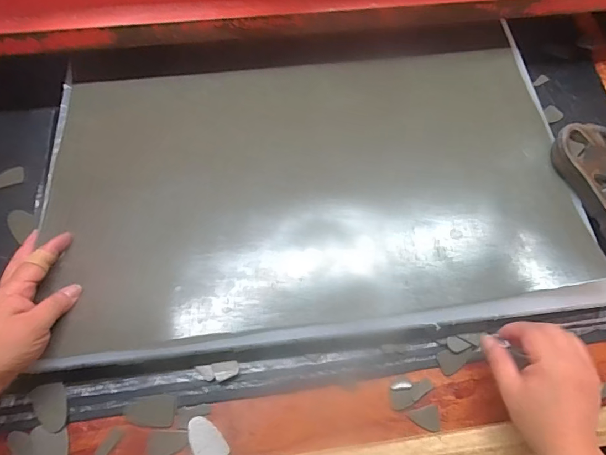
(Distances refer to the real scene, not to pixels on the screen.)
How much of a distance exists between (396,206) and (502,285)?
0.138 m

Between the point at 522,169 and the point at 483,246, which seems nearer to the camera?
the point at 483,246

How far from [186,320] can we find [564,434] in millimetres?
342

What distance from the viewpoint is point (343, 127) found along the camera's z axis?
51.9cm

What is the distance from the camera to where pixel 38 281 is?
40.9 centimetres

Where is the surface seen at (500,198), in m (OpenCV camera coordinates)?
(0.227, -0.033, 0.447)

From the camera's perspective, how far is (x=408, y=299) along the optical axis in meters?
0.400

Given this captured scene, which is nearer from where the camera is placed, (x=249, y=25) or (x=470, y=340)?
(x=470, y=340)

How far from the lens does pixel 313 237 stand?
1.423ft

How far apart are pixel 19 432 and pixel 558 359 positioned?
1.636 feet

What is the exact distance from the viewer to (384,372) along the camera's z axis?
0.407 m

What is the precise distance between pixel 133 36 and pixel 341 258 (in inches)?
13.48

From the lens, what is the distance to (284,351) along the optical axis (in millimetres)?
414

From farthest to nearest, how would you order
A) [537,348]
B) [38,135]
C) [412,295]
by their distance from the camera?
1. [38,135]
2. [412,295]
3. [537,348]

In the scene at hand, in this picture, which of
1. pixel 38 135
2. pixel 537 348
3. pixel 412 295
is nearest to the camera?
pixel 537 348

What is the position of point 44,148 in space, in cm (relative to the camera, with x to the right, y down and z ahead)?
(-31.0, -9.6, 51.5)

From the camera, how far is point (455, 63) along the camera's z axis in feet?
1.830

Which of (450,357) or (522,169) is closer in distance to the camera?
(450,357)

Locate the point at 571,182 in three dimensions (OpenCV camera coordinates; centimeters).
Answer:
(31.2, -5.1, 44.6)

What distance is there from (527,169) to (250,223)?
1.087 ft

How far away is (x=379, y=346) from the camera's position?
0.411m

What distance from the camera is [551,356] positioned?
0.328 m

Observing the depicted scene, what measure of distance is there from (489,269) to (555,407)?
14.0 cm
